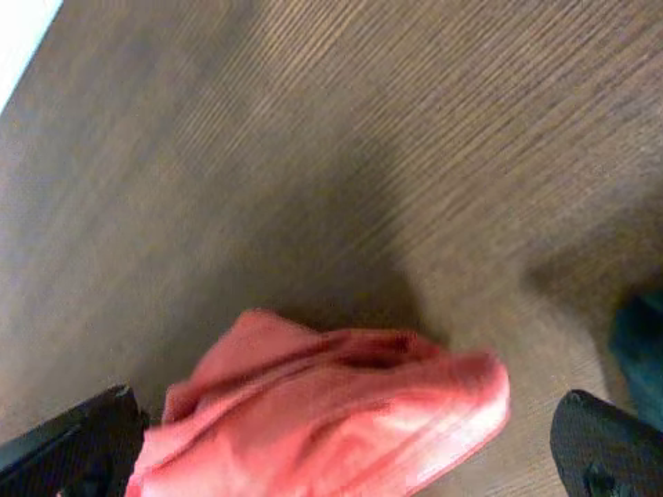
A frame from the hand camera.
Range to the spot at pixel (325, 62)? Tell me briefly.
Approximately 19.7 centimeters.

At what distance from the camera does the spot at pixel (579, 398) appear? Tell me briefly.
Maybe 8.5 centimeters.

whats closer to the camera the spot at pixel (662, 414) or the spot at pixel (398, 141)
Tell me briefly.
The spot at pixel (662, 414), by the look of it.

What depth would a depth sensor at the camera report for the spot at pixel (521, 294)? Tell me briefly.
17.1 centimeters.

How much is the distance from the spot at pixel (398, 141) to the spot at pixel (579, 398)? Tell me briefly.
roughly 12.7 centimeters

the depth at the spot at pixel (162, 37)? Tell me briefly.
Around 23.5 centimeters.

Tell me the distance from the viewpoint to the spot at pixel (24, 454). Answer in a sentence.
It's roughly 6.5 centimeters from the lens.

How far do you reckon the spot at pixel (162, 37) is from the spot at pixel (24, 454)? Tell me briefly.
Somewhere around 22.4 centimeters.

